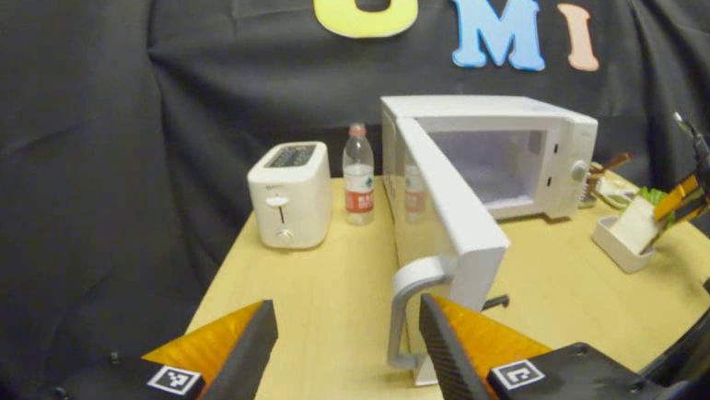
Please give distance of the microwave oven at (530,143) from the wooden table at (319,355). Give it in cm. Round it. 64
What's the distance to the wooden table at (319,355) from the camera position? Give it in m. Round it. 0.34
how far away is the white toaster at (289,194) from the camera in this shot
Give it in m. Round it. 0.50
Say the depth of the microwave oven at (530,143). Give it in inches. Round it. 23
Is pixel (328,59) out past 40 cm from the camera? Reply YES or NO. YES
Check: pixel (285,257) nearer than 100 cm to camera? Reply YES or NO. YES
